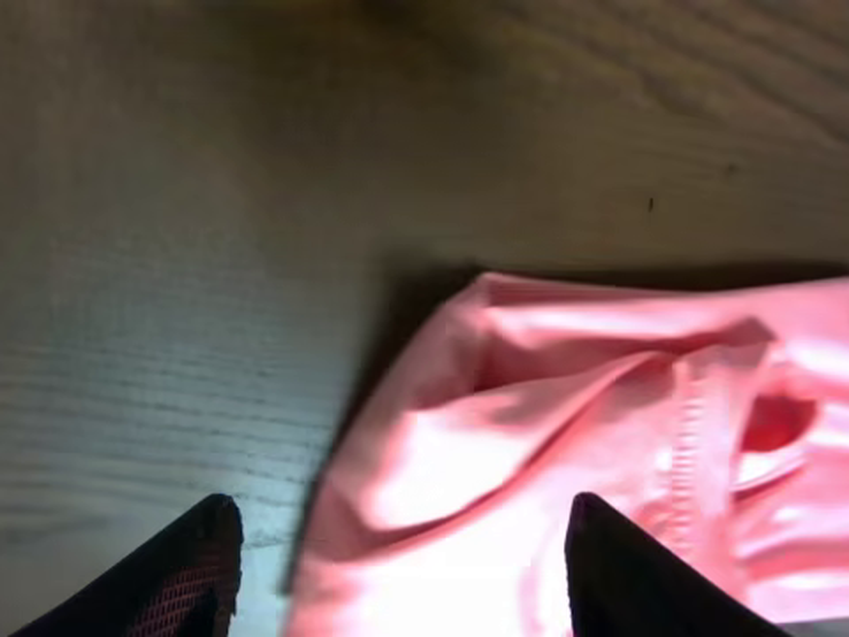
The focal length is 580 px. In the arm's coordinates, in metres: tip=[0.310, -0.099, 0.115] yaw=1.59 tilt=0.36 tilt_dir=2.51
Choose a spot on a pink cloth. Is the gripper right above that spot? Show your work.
Pink cloth: at (665, 377)
Where the gripper would land: (317, 353)
Error right in the image ≈ 0.117 m
Error up in the image ≈ -0.003 m
Image right, in the arm's axes = (cos(yaw), sin(yaw)) = (cos(1.59), sin(1.59)) = (-0.019, 1.000)
Image up, in the arm's axes = (-sin(yaw), cos(yaw)) = (-1.000, -0.019)
Move = error right × image right + error up × image up = 0.117 × (-0.019, 1.000) + (-0.003) × (-1.000, -0.019) = (0.001, 0.117) m
New position = tip + move = (0.310, -0.099) + (0.001, 0.117) = (0.311, 0.018) m
Length of the move = √(0.001² + 0.117²) = 0.117 m
Lined up (within 0.02 m)? 0.117 ≥ 0.02, so no
